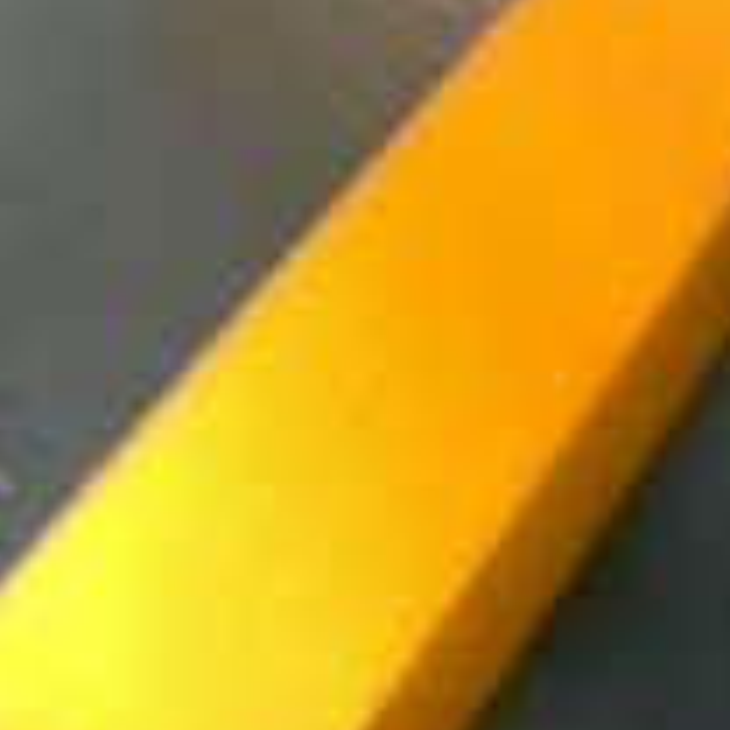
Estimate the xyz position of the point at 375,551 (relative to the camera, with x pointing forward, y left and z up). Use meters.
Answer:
(0.119, -0.001, -0.015)

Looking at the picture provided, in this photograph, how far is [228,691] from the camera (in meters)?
0.12

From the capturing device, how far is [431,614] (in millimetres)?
115

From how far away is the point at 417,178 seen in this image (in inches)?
5.34

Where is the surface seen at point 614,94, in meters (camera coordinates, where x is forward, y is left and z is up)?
(0.137, -0.032, 0.026)

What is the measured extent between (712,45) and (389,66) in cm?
6.7

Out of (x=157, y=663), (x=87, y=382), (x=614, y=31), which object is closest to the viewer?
(x=157, y=663)

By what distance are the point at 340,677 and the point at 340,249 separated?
0.128 ft

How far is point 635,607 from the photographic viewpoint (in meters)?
0.15

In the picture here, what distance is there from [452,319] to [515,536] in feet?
0.07

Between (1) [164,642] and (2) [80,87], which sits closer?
(1) [164,642]

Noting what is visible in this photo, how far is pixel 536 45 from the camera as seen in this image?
141mm

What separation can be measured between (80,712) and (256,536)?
21 mm

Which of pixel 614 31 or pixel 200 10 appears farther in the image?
pixel 200 10

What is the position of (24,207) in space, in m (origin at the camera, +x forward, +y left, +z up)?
(0.188, 0.055, 0.020)

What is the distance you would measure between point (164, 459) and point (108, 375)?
5.1 centimetres

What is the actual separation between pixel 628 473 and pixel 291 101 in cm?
7.8

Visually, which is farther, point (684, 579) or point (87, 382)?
point (87, 382)

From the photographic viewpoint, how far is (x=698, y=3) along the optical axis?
14.0 centimetres

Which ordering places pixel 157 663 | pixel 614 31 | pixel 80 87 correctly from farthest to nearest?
pixel 80 87 → pixel 614 31 → pixel 157 663

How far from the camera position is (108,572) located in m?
0.12

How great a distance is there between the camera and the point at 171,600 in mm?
120

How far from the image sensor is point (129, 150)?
0.19 m
